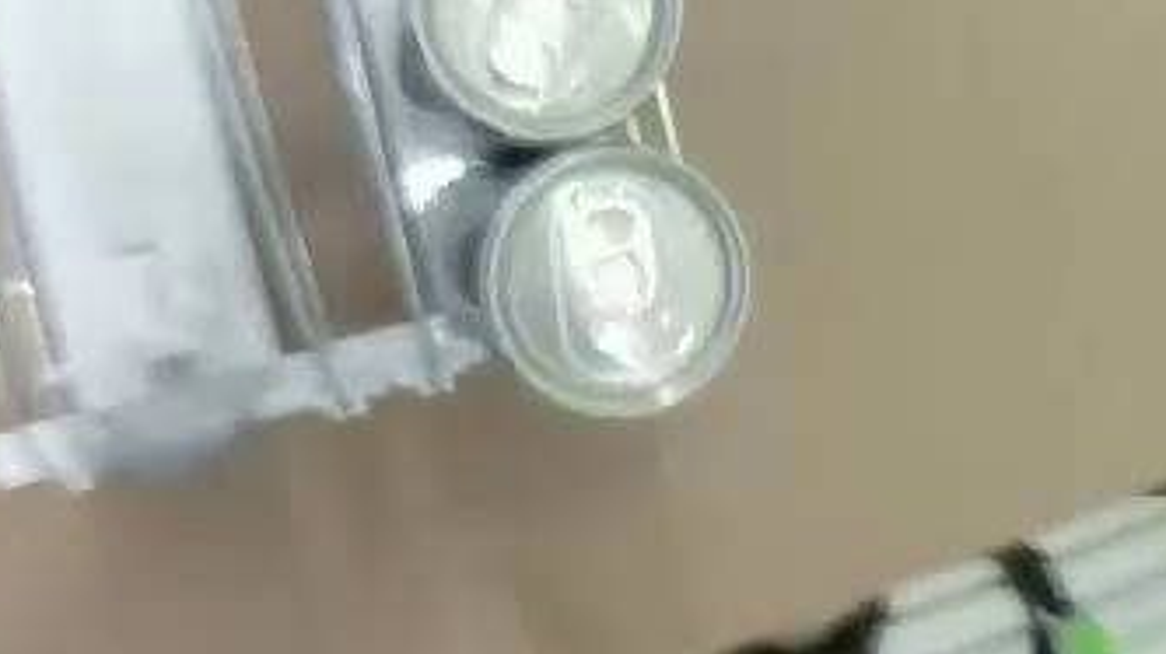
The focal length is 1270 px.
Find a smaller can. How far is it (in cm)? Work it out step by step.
Position in the image: (614, 264)
Endpoints: (481, 279), (747, 279)
Size in the image = 747 - 481 = 266 px
True size: about 5.4 cm
Distance = focal length * true size / size in the image = 1270 * 5.4 / 266 = 25.8 cm
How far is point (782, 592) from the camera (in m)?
0.429
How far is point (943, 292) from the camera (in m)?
0.433
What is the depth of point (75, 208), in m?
0.365
